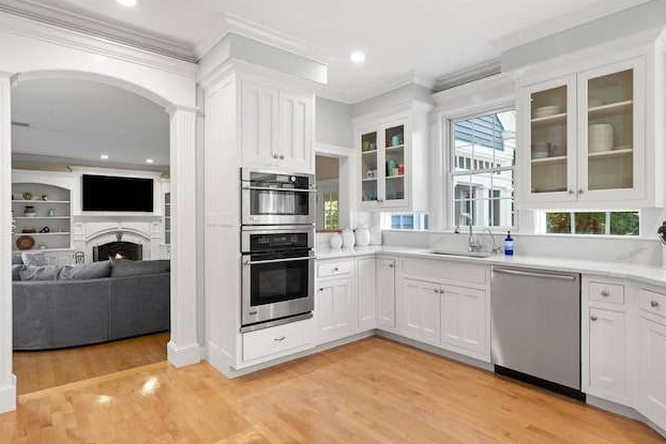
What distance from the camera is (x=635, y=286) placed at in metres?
2.38

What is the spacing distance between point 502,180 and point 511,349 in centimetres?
167

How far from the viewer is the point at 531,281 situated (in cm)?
285

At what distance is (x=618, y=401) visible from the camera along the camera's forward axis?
8.04 feet

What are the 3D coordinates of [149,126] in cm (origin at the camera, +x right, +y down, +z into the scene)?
(-277, -144, 574)

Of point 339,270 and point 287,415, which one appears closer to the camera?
point 287,415

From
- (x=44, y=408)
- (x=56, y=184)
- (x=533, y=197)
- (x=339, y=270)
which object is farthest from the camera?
(x=56, y=184)

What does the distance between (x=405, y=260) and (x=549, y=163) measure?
59.5 inches

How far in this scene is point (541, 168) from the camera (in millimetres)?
3101

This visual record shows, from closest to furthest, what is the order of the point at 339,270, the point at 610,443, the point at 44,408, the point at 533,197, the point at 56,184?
the point at 610,443, the point at 44,408, the point at 533,197, the point at 339,270, the point at 56,184

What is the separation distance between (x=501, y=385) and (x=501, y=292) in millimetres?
699

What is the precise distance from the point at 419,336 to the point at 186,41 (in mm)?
3369

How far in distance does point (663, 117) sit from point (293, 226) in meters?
2.81

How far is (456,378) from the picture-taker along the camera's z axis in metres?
3.06

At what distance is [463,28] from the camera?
9.92ft

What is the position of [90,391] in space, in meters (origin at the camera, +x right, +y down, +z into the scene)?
(-1.81, 1.26, 2.83)

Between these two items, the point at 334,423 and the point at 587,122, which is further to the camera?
the point at 587,122

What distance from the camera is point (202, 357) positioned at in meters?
3.44

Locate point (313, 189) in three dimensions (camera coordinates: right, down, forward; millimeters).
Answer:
(-179, -289, 3430)

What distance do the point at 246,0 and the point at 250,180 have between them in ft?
4.13

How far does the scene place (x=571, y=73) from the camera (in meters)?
2.90

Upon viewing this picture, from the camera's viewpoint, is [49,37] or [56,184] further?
[56,184]

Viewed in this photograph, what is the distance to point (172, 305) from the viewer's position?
3.39 meters
